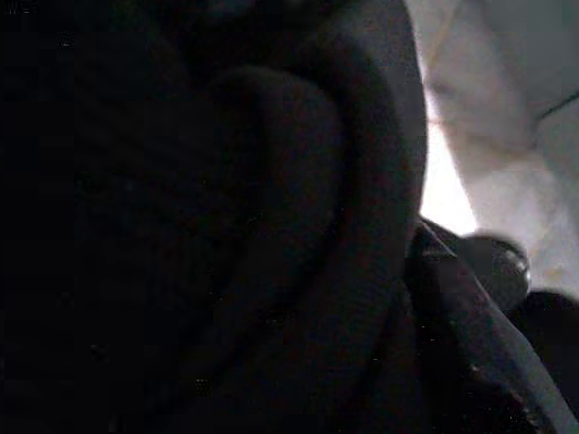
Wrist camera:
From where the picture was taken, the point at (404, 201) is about 2.4 inches away.
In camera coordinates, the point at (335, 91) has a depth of 2.4 inches.
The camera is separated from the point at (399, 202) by 2.4 inches.
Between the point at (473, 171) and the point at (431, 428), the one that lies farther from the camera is the point at (473, 171).
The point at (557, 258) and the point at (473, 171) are 6.4 inches apart.
